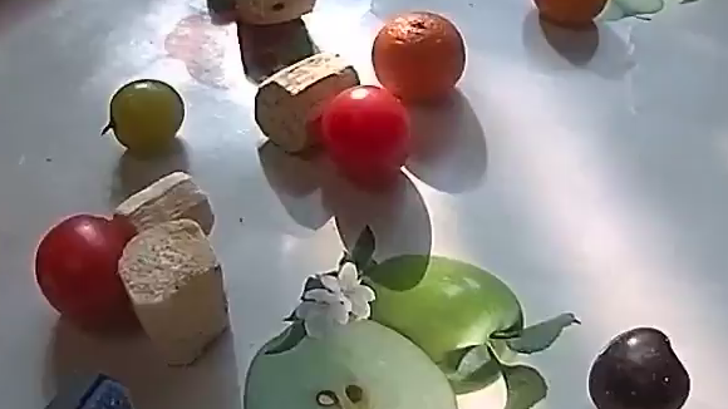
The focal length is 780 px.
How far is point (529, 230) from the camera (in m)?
0.261
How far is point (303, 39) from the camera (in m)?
0.331
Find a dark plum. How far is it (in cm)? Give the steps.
Pixel: (637, 378)
Edges: (595, 407), (679, 359)
Span in the image = √((679 − 595)² + (407 − 359)²) = 97 px
Actual span ≈ 2.6 cm
Depth = focal length × actual span ÷ span in the image = 780 × 2.6 ÷ 97 = 20.9 cm
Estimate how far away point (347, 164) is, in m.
0.259
